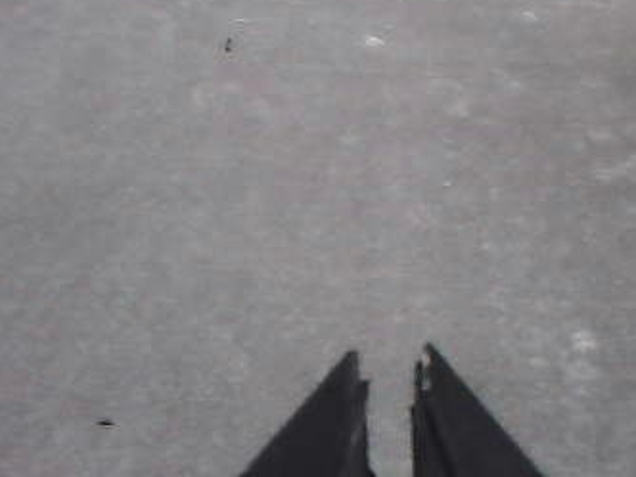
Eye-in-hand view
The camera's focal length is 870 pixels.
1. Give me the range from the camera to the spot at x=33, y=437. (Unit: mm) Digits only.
257
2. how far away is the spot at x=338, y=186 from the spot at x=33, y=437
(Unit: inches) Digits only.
6.0
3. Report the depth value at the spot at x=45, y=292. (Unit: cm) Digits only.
30.5
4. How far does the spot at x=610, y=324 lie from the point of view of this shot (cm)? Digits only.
29.4
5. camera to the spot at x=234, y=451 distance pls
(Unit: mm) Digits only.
252
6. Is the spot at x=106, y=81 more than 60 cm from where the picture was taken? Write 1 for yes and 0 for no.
0
